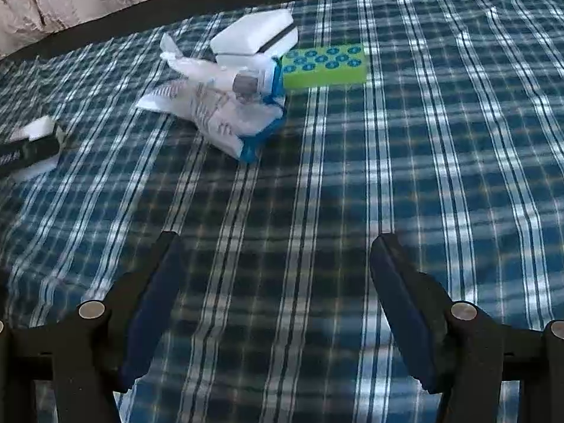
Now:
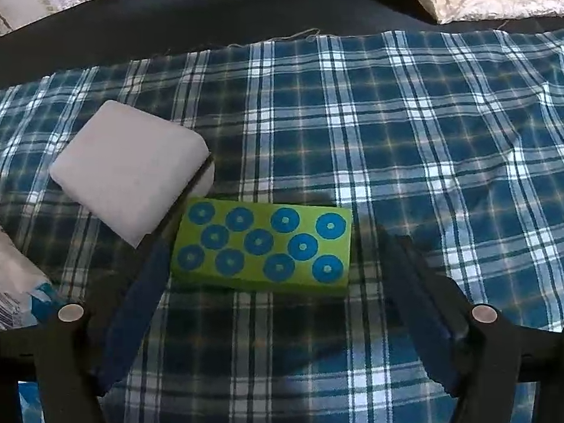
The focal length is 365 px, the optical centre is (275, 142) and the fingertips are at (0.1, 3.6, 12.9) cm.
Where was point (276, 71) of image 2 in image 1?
[332, 8]
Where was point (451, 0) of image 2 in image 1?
out of view
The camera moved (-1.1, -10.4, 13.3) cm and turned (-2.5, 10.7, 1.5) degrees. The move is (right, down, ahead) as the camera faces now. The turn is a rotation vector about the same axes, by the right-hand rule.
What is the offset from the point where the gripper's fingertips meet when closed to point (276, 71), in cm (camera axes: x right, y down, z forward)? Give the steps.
Match in image 1: (332, 8)
Lens distortion: too large to triangulate
Depth by eye ≈ 19.1 cm
Right of the camera = (x − centre x) × depth / focal length = (276 − 275) × 19.1 / 365 = 0.1 cm
Down from the camera = (y − centre y) × depth / focal length = (71 − 142) × 19.1 / 365 = -3.7 cm
From the fingertips = (right, down, depth) − fingertips = (0.1, -3.7, 19.1) − (0.1, 3.6, 12.9) = (0.0, -7.3, 6.2) cm
If I closed now, would that point be between the fingertips? no
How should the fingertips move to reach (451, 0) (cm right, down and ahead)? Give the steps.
Match in image 1: out of view, so can't triangulate
Depth by eye ≈ 19.4 cm
Right of the camera ≈ 10.9 cm
Down from the camera ≈ -8.8 cm
From the fingertips = (right, down, depth) − fingertips = (10.9, -8.8, 19.4) − (0.1, 3.6, 12.9) = (10.8, -12.4, 6.5) cm
If I closed now, would that point be between the fingertips? no
